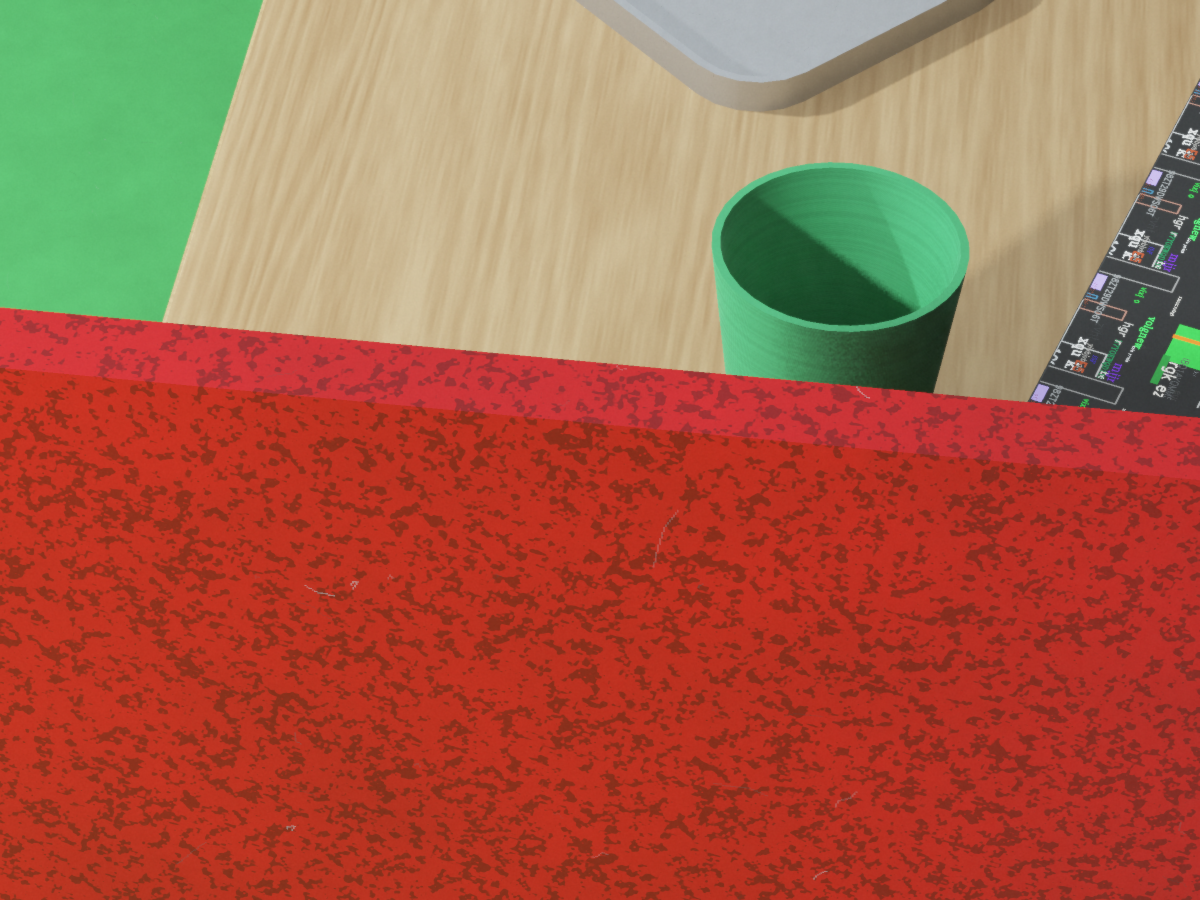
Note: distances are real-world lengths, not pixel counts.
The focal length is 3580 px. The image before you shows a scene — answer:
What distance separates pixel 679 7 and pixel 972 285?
0.203 m

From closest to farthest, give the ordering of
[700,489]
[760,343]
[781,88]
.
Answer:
[700,489] → [760,343] → [781,88]

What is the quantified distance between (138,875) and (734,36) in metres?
0.641

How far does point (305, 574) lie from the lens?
0.845 meters

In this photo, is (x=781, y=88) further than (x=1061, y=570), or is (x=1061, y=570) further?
(x=781, y=88)

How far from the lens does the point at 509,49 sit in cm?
147.8

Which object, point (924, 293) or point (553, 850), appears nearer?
point (553, 850)

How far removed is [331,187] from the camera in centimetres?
141.4

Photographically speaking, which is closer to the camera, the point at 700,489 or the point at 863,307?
the point at 700,489

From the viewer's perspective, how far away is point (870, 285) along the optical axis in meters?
1.276

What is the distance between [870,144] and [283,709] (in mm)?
616

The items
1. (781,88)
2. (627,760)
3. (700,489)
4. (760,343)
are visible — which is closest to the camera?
(700,489)

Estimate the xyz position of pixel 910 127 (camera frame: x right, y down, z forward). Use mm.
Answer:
(125, -130, 1445)

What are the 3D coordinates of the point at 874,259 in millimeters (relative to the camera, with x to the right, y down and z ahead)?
(97, -68, 1269)

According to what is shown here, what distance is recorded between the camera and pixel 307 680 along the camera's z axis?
87.2 centimetres

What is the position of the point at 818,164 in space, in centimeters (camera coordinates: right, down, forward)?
(7.6, -10.0, 125.0)

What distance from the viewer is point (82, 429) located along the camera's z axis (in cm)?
82.1

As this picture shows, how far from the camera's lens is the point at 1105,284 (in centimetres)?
112.2

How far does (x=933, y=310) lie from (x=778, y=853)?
34.3cm

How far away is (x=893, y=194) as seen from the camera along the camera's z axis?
4.099 ft

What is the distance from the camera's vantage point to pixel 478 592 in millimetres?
842

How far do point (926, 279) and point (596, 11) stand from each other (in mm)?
293

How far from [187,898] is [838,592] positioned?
214mm
